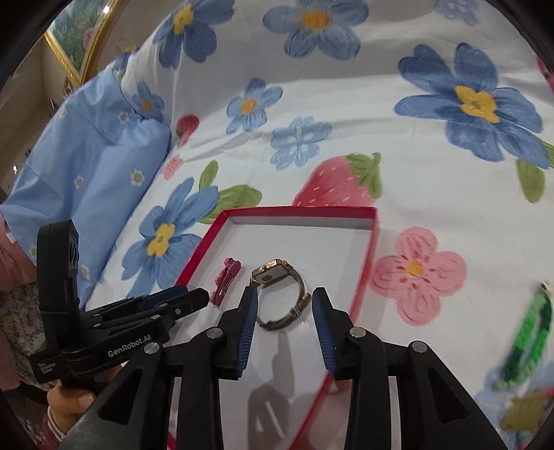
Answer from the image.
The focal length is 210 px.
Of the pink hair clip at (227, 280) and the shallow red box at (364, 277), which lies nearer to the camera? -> shallow red box
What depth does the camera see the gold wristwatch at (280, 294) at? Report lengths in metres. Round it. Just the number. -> 0.20
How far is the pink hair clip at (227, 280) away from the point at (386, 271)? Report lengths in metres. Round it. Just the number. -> 0.17
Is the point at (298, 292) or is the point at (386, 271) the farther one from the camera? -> point at (298, 292)
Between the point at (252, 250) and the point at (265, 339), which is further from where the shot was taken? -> point at (252, 250)
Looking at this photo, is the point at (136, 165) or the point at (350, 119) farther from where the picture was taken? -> point at (136, 165)
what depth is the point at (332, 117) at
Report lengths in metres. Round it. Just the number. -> 0.29
